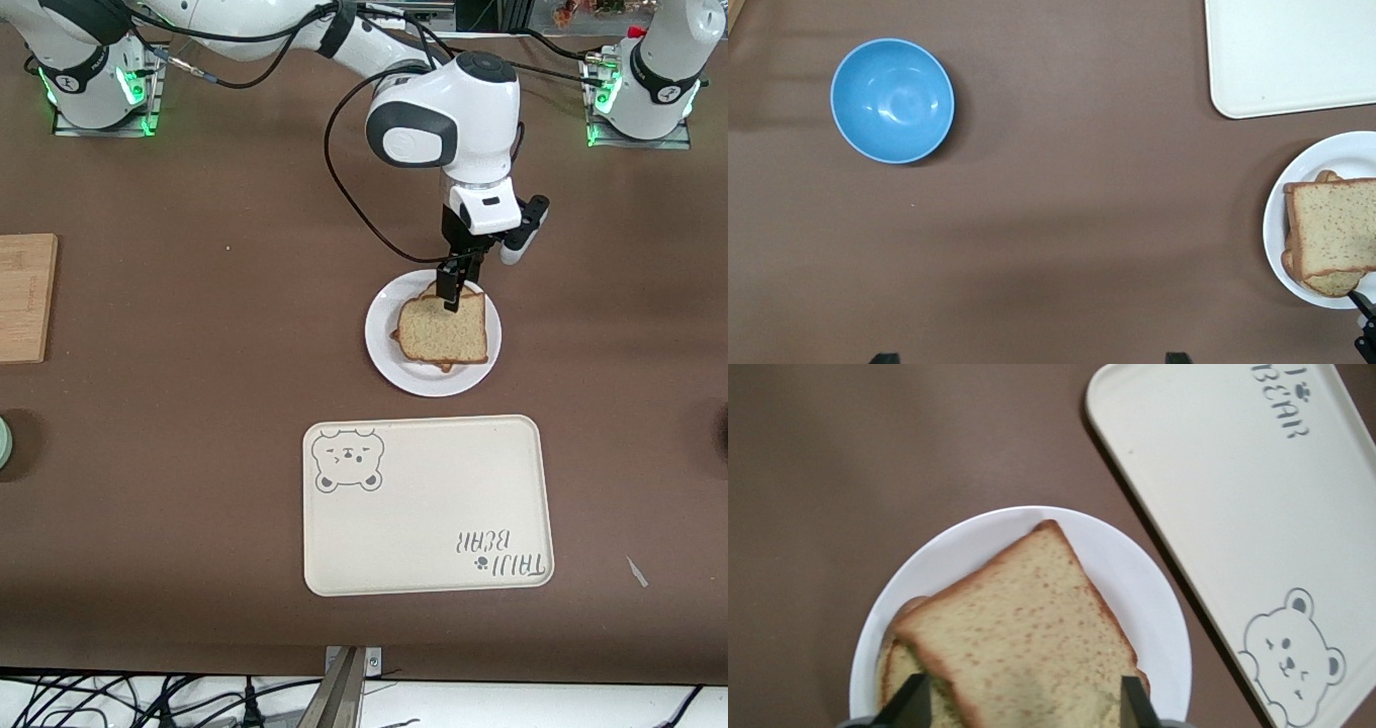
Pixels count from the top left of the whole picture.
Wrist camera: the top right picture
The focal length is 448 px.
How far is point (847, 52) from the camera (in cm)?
52.5
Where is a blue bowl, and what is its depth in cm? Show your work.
Location: (893, 99)
Opposite edges: (892, 38), (892, 164)
Apparent size = 164 - 38 = 126 px
Physical size ~ 13.8 cm
Distance = focal length * physical size / apparent size = 448 * 13.8 / 126 = 49.1 cm
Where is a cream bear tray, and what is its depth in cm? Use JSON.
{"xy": [1312, 26], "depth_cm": 53.0}
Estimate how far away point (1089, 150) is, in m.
0.549
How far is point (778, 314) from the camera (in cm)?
57.6
